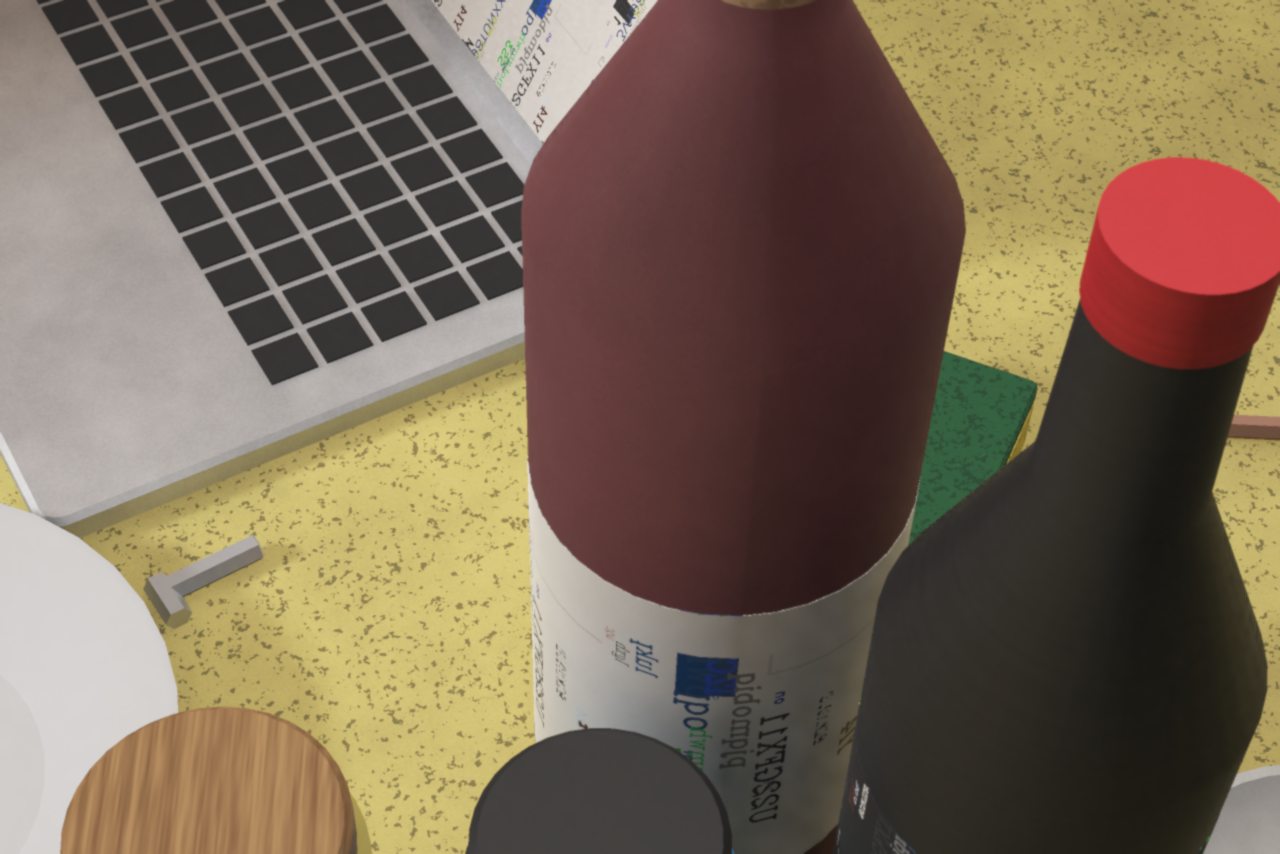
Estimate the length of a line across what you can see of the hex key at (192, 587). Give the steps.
Physical size: about 3.6 cm
Edges: (155, 606), (262, 553)
Size in pixels = sqrt((262 - 155)^2 + (606 - 553)^2) = 119 px
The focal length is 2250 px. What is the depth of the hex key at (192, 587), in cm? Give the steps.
Distance from the camera = focal length * physical size / size in pixels = 2250 * 3.6 / 119 = 68.1 cm
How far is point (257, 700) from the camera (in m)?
0.643
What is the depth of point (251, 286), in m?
0.729
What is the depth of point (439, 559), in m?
0.677
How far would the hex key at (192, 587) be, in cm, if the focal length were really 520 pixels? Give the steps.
Distance from the camera = focal length * physical size / size in pixels = 520 * 3.6 / 119 = 15.7 cm
